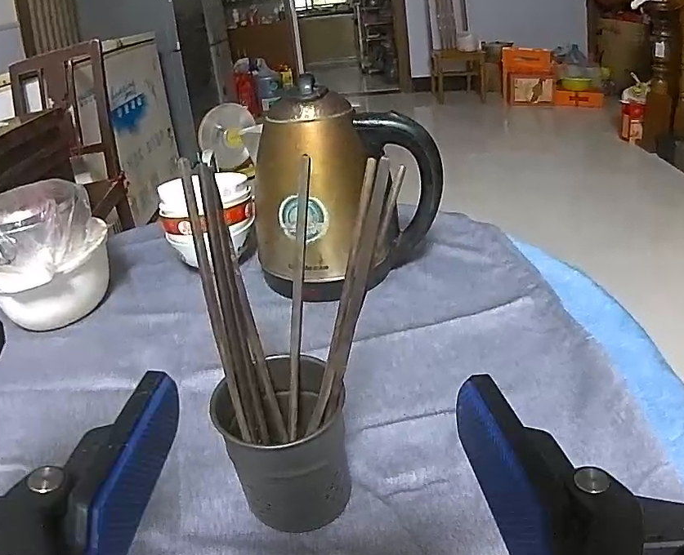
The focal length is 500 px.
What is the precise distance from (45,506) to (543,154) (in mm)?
3020

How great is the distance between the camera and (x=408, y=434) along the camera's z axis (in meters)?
0.385

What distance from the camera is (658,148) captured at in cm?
261.3

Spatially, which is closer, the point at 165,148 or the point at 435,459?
the point at 435,459

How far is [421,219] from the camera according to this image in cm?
55.7

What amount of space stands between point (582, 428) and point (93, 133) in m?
1.698

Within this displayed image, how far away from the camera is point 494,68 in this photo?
3.989 m

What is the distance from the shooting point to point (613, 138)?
115.67 inches

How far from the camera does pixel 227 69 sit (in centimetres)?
373.5

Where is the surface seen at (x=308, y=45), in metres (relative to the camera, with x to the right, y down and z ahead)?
(-0.315, -2.309, 4.625)

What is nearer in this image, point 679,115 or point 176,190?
point 176,190

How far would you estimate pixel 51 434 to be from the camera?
395mm

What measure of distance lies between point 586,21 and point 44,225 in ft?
16.697

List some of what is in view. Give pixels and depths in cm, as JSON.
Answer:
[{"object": "utensil holder", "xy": [287, 458], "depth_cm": 27.0}]

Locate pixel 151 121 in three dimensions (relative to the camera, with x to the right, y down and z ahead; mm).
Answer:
(-951, -778, 2304)

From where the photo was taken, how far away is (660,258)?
5.410 ft

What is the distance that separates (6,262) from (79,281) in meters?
0.092

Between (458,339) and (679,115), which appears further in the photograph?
(679,115)
